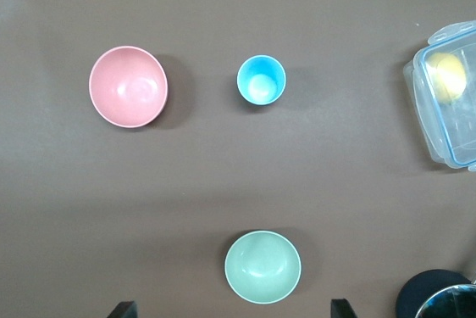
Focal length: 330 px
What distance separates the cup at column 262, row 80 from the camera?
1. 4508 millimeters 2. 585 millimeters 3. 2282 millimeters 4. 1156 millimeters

2

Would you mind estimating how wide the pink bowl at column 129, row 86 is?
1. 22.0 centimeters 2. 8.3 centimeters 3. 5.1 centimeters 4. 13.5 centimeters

4

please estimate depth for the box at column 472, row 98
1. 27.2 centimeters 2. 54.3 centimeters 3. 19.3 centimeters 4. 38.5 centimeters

2

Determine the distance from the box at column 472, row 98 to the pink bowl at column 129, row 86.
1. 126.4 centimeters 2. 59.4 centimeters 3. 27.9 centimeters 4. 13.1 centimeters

2

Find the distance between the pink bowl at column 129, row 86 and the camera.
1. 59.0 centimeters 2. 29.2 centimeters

1

